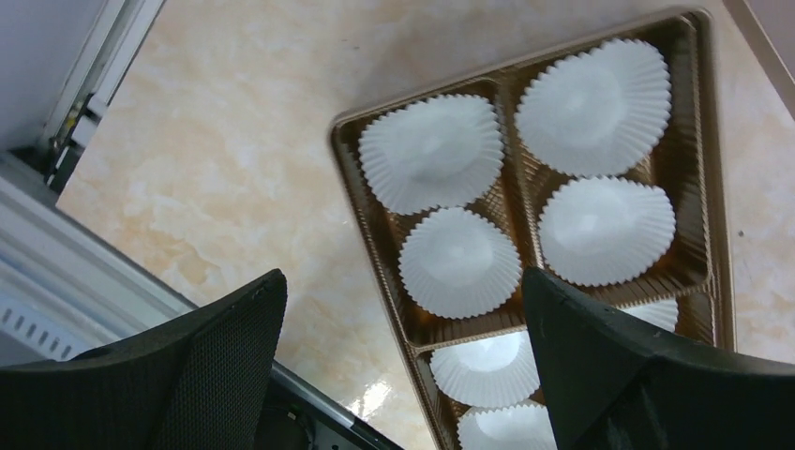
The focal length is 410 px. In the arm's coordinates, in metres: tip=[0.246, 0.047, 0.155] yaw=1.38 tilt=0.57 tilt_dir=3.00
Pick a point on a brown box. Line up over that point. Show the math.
Brown box: pixel (688, 277)
Going straight down, the gripper lands at: (410, 201)
Error right in the picture ~ 0.173 m
Error up in the picture ~ -0.041 m
Picture right, in the arm's axes = (cos(yaw), sin(yaw)) = (cos(1.38), sin(1.38)) = (0.190, 0.982)
Picture up, in the arm's axes = (-sin(yaw), cos(yaw)) = (-0.982, 0.190)
Move = error right * picture right + error up * picture up = 0.173 * (0.190, 0.982) + (-0.041) * (-0.982, 0.190) = (0.073, 0.162) m
Target = tip + move = (0.246, 0.047) + (0.073, 0.162) = (0.319, 0.209) m
Distance to move = sqrt(0.073**2 + 0.162**2) = 0.178 m
Lined up before the move (within 0.02 m)? 0.178 >= 0.02, so no
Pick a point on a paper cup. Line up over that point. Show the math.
Paper cup: pixel (459, 257)
Going straight down, the gripper lands at: (410, 201)
Error right in the picture ~ 0.034 m
Error up in the picture ~ -0.039 m
Picture right, in the arm's axes = (cos(yaw), sin(yaw)) = (cos(1.38), sin(1.38)) = (0.190, 0.982)
Picture up, in the arm's axes = (-sin(yaw), cos(yaw)) = (-0.982, 0.190)
Move = error right * picture right + error up * picture up = 0.034 * (0.190, 0.982) + (-0.039) * (-0.982, 0.190) = (0.045, 0.026) m
Target = tip + move = (0.246, 0.047) + (0.045, 0.026) = (0.291, 0.073) m
Distance to move = sqrt(0.045**2 + 0.026**2) = 0.052 m
Lined up before the move (within 0.02 m)? 0.052 >= 0.02, so no
